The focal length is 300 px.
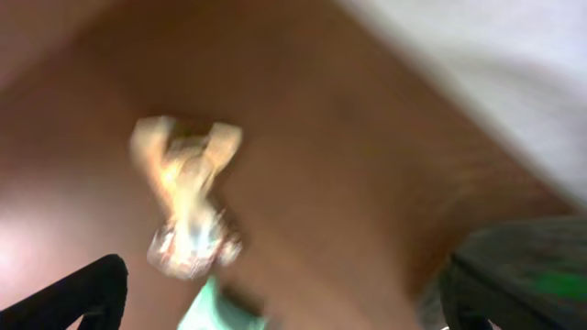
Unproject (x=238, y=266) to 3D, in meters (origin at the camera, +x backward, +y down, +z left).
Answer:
(-0.454, 0.154, 0.084)

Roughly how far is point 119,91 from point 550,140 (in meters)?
0.715

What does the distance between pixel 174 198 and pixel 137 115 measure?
0.149 m

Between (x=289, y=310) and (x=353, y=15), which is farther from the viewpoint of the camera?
(x=353, y=15)

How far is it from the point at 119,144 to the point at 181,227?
169mm

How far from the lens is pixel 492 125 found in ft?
1.791

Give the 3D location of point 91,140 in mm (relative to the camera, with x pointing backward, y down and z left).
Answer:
(-452, -39, 311)

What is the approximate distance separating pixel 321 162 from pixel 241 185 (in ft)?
0.443

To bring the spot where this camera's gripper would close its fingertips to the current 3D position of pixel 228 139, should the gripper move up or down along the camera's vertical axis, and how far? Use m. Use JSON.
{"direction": "up", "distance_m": 0.074}

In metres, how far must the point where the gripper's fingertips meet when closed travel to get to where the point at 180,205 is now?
0.371

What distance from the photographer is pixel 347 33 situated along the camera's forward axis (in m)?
0.535

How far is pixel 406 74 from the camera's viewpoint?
53.8cm

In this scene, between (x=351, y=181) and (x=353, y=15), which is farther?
(x=353, y=15)

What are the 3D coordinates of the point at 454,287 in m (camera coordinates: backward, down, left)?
(-0.088, 0.036, -0.048)

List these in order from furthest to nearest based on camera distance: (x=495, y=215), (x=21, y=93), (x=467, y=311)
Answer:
(x=495, y=215)
(x=21, y=93)
(x=467, y=311)

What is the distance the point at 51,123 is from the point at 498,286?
0.571 metres

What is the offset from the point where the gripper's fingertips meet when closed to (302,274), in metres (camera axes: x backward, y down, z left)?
(-0.370, 0.136, -0.013)

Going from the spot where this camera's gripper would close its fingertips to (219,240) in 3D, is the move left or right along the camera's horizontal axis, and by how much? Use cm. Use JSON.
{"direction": "left", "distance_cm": 10.6}

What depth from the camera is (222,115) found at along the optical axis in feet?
1.590

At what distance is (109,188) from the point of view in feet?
1.464

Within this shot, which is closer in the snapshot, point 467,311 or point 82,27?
point 467,311

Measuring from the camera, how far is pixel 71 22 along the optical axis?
18.67 inches

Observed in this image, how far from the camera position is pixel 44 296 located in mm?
66

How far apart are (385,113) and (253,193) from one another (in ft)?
0.878

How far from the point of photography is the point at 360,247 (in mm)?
483

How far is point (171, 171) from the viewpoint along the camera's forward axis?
43.8 centimetres

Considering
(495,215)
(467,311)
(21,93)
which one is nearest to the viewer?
(467,311)
